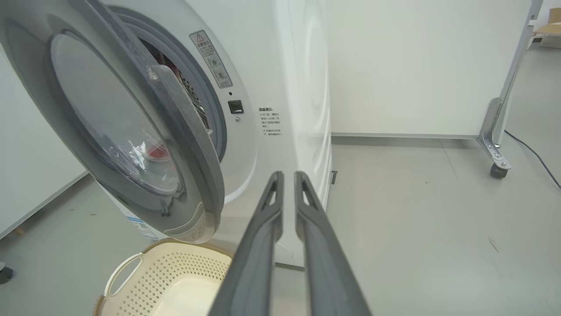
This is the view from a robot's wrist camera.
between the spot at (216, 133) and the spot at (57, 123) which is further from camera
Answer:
the spot at (57, 123)
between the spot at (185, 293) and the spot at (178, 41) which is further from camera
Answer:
the spot at (185, 293)
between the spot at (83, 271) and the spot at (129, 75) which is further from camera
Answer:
the spot at (83, 271)
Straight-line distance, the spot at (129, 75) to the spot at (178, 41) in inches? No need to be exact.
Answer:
5 inches
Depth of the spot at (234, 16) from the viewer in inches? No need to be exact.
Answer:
10 inches
